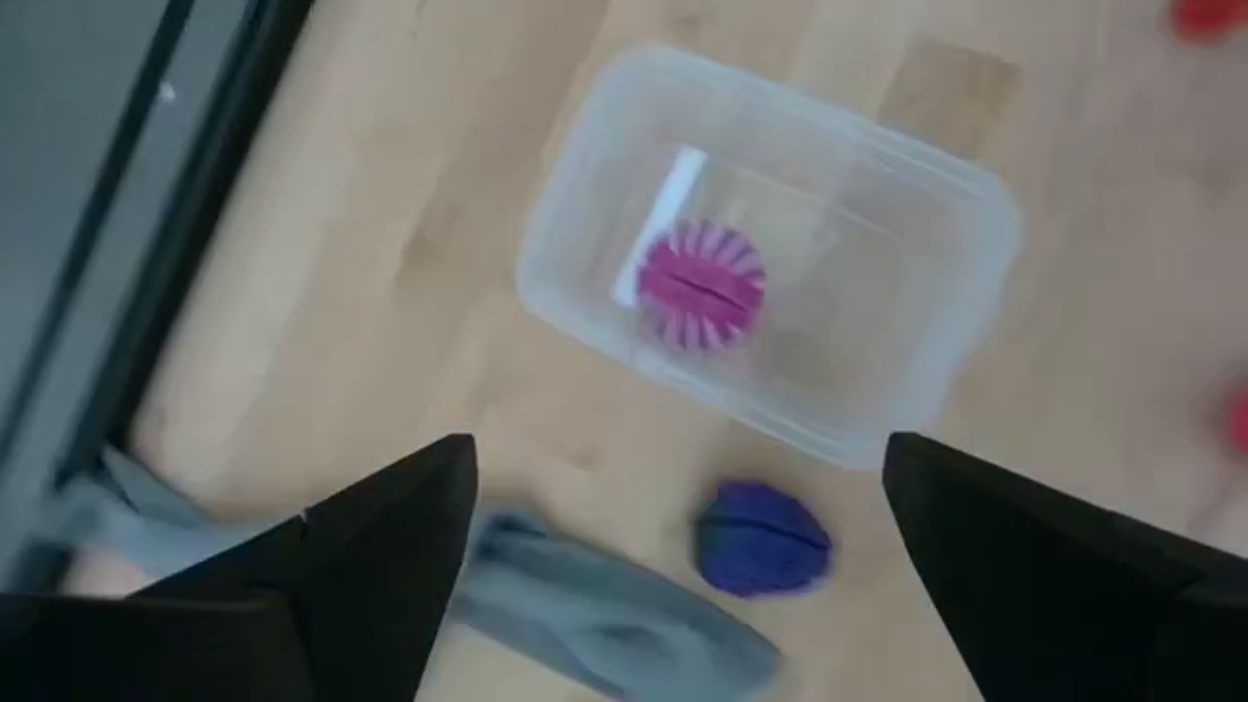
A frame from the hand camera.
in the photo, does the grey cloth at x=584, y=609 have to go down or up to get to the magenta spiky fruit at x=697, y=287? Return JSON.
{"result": "up"}
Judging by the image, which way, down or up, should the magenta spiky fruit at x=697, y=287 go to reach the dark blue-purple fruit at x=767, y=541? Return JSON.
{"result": "down"}
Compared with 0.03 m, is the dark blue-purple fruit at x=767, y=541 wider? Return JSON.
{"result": true}
